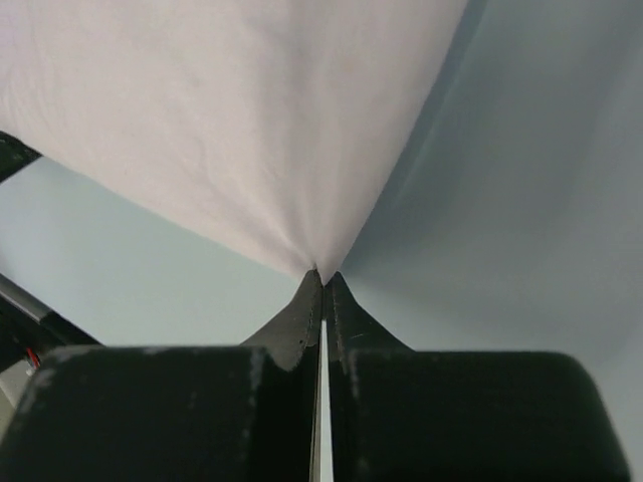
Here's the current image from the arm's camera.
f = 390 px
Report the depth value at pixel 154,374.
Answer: approximately 3.5 centimeters
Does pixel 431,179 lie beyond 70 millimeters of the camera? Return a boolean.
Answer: true
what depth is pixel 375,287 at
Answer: approximately 16.4 centimeters
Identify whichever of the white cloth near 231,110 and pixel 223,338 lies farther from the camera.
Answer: pixel 223,338
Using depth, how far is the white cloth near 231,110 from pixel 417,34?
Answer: approximately 9.4 centimeters
